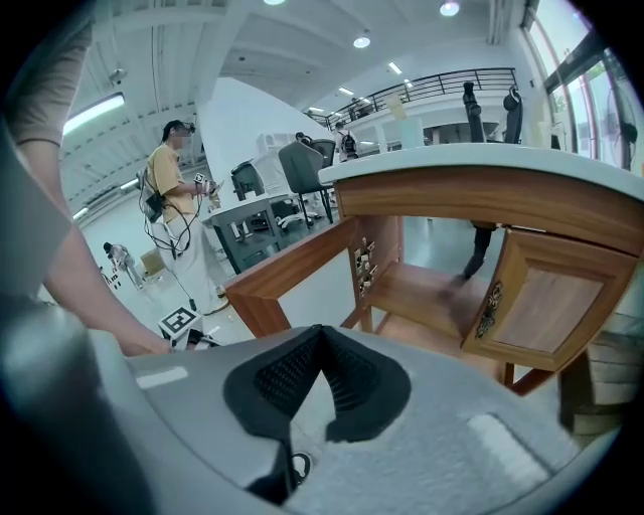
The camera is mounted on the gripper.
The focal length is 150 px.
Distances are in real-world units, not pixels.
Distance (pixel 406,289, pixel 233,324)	119.7 centimetres.
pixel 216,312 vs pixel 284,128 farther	Pixel 284,128.
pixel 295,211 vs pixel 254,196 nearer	Pixel 254,196.
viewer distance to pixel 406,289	38.8 centimetres.
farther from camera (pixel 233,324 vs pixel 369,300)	Pixel 233,324.
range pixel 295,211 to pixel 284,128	260.0 centimetres.
